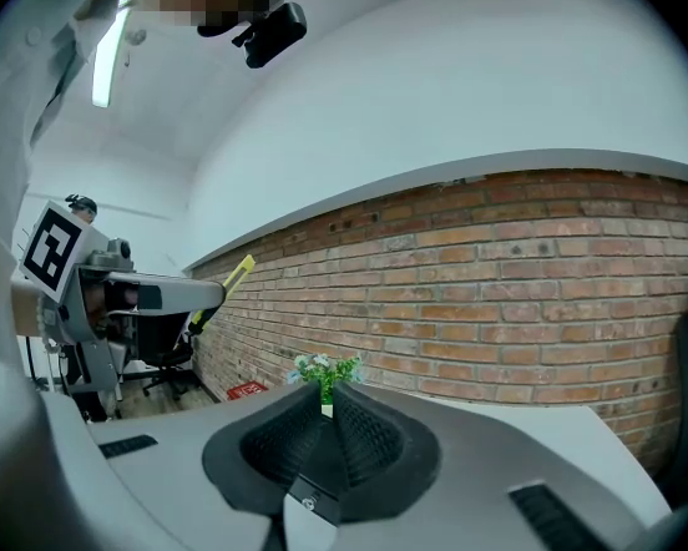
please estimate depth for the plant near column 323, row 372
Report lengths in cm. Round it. Depth: 41 centimetres.
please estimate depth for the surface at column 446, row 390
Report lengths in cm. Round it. Depth: 51 centimetres.
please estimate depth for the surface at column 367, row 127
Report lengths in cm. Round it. Depth: 62 centimetres.
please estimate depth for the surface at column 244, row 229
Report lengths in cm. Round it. Depth: 104 centimetres.
